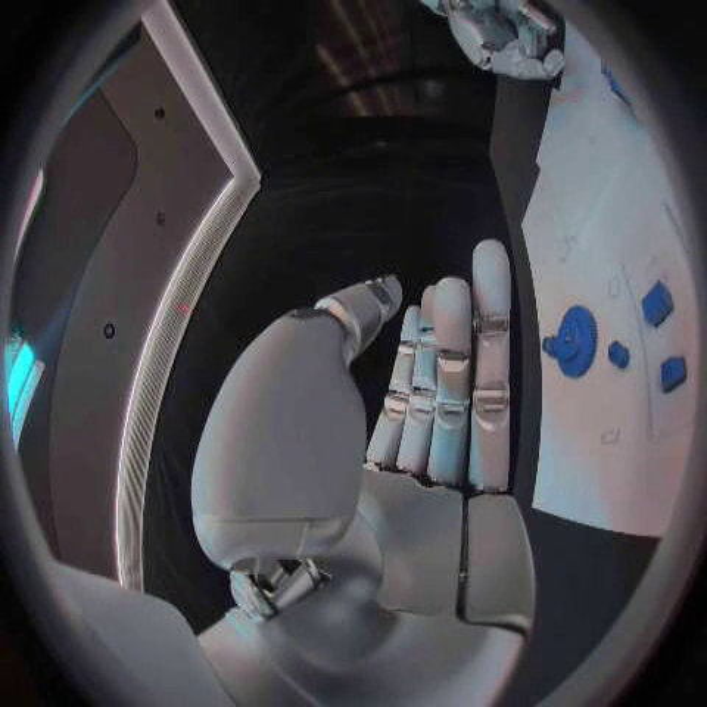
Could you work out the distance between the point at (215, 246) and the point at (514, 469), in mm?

About 2242 millimetres.

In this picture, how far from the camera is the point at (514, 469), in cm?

About 24.9 centimetres.

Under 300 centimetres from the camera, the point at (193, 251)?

Yes.

